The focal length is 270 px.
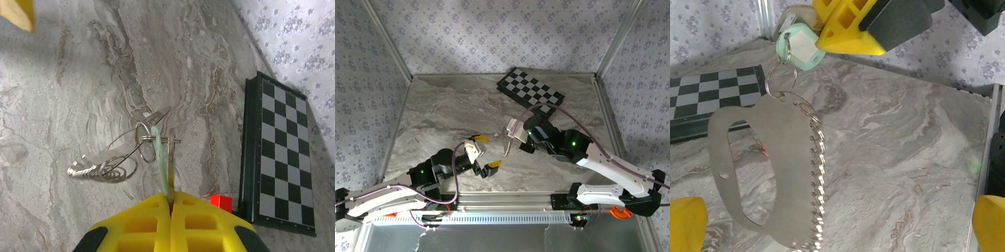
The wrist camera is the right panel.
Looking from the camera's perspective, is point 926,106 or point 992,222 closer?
point 992,222

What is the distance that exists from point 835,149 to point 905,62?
407 mm

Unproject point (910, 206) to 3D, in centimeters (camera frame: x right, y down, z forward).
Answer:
(10.4, 11.5, 38.9)

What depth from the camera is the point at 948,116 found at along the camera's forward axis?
55.5cm

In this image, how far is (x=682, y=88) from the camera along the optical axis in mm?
549

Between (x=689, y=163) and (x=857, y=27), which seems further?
(x=689, y=163)

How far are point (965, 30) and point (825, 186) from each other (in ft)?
1.657

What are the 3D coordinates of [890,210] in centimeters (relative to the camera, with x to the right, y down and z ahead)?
(7.5, 12.0, 38.3)

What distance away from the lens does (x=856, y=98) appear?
0.603m

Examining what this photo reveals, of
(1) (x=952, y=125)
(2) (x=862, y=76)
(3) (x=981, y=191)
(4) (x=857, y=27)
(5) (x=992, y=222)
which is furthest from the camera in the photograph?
(2) (x=862, y=76)

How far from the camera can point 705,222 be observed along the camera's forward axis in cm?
9.7

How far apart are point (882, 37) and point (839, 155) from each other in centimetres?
33.6

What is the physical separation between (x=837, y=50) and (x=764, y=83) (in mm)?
444

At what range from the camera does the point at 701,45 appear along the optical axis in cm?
73.0

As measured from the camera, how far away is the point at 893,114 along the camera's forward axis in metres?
0.555

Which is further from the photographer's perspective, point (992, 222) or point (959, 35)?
point (959, 35)

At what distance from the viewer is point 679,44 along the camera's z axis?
2.208 feet

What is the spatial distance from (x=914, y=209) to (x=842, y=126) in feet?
0.687

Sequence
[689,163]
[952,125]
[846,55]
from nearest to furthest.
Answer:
[689,163]
[952,125]
[846,55]

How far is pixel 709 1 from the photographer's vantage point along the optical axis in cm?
70.6

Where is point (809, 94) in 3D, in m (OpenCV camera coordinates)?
(-0.066, -0.073, 0.611)

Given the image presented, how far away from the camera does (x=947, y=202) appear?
1.296 feet

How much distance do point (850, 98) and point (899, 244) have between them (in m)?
0.339
